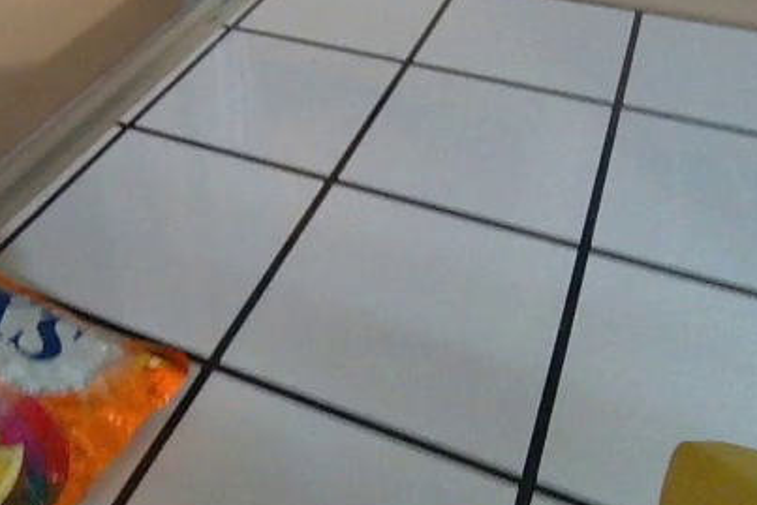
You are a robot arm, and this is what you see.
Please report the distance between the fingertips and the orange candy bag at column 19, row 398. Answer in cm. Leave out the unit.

11.9

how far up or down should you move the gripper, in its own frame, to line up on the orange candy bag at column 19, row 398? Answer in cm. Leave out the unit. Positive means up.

-5.6

